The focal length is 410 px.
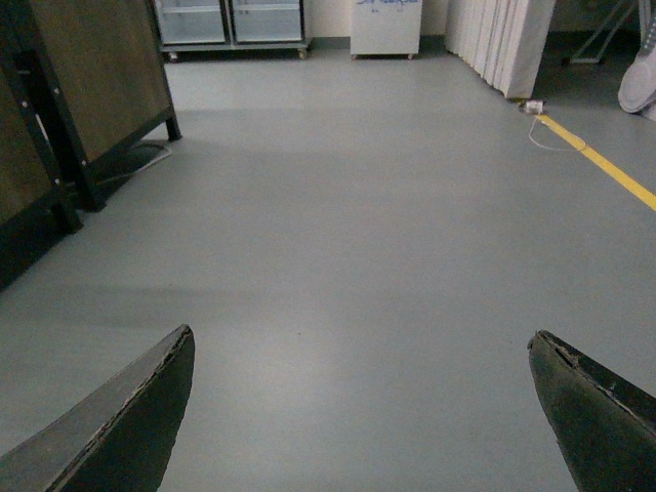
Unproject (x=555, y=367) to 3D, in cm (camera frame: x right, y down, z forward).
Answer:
(4.9, 2.5, 8.8)

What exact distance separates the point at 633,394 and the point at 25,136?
4.201 ft

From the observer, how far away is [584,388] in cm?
7.9

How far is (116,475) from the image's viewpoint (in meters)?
0.069

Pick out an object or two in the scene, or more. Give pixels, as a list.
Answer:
- white box (385,25)

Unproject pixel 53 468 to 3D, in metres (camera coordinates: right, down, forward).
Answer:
(-0.039, 0.031, 0.058)

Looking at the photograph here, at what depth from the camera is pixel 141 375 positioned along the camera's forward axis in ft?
0.253

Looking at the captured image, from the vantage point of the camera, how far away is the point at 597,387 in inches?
3.02

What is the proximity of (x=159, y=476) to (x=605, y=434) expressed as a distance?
87mm

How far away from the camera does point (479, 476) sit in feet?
1.934

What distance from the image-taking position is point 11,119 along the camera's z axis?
977mm

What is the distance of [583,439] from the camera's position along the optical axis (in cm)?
8.1

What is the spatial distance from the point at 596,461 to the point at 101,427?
0.090 m

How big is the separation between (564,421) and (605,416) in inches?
0.48

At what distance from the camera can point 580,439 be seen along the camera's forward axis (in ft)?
0.266
